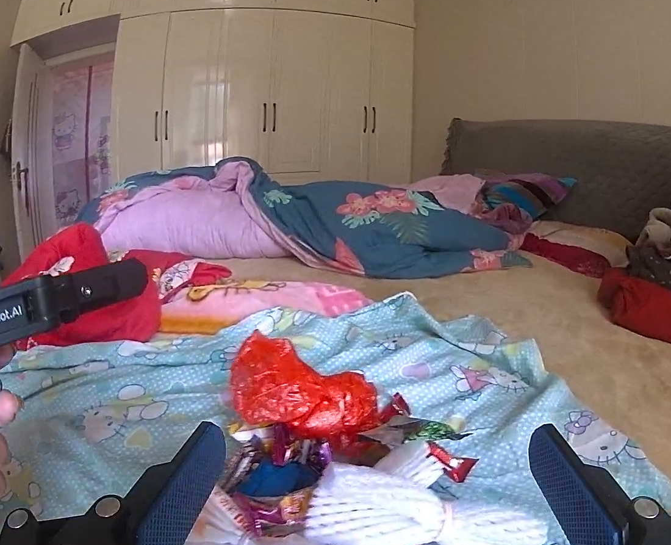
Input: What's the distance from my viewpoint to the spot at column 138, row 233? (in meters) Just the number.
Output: 1.077
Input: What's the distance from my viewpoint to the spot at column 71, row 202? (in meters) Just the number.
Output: 2.894
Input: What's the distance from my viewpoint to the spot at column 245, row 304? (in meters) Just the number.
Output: 0.569
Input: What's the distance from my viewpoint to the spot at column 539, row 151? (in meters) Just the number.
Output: 1.583
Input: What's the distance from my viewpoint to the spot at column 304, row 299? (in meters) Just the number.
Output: 0.644
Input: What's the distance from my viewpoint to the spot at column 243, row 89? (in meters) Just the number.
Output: 2.498
